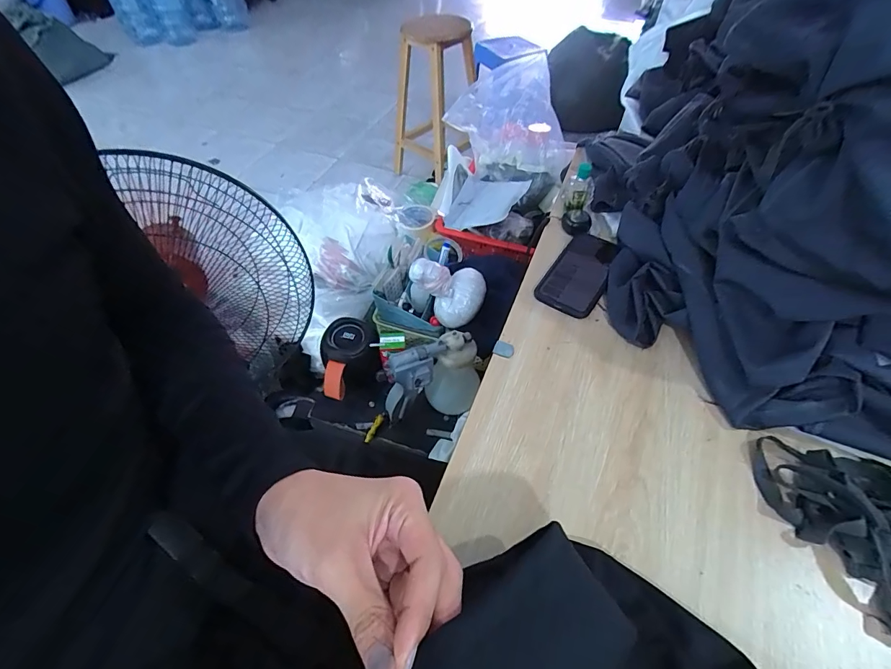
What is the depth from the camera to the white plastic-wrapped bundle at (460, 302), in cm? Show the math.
Opposite edges: (480, 272), (442, 325)
True size across the view: about 12.7 cm
Size in pixels = sqrt((480 - 442)^2 + (325 - 272)^2) = 65 px
Focal length: about 420 px
Depth = focal length * true size / size in pixels = 420 * 12.7 / 65 = 82.1 cm
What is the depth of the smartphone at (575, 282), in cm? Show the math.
Opposite edges: (603, 239), (558, 310)
True size across the view: about 11.6 cm
Size in pixels = sqrt((603 - 558)^2 + (310 - 239)^2) = 84 px
Depth = focal length * true size / size in pixels = 420 * 11.6 / 84 = 58.0 cm
